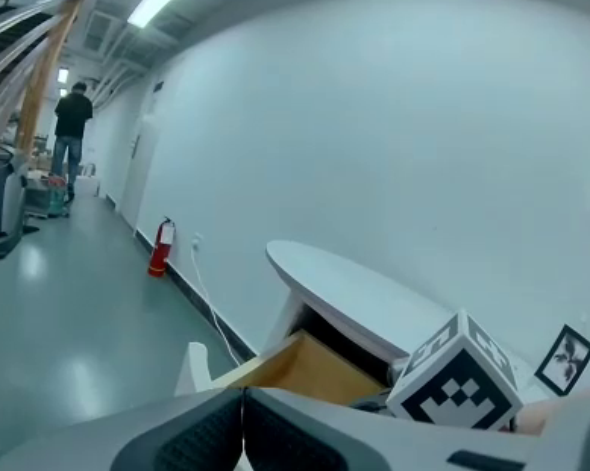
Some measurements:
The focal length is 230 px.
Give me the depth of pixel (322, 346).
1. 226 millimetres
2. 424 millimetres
2
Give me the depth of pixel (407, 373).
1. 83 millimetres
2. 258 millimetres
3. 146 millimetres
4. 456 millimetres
3
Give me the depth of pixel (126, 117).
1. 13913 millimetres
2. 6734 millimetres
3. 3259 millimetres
3
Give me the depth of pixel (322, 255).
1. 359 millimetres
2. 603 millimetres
2
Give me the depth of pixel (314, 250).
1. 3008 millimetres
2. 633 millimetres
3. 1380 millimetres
2
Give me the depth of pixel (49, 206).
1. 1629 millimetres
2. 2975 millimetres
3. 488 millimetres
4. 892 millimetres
1
